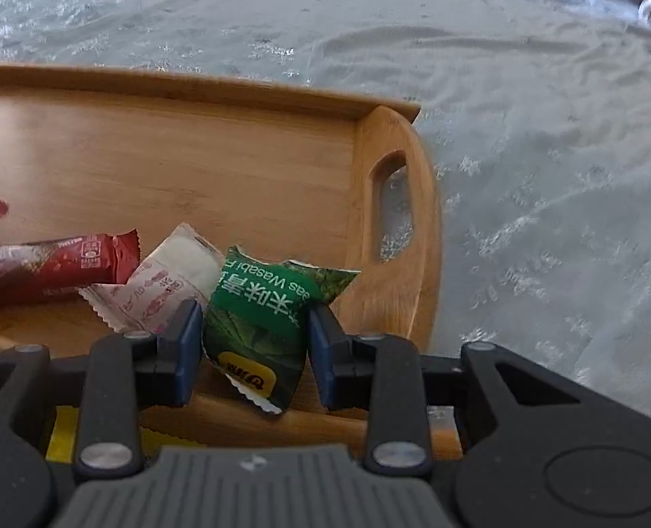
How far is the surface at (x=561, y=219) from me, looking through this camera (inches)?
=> 10.6 inches.
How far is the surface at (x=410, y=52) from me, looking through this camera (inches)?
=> 18.9 inches.
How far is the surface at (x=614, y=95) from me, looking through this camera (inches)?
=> 18.7 inches.
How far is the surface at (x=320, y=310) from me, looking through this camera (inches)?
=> 5.1 inches.
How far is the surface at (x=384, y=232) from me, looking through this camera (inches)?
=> 9.4 inches.
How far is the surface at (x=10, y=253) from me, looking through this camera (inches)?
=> 6.8 inches.
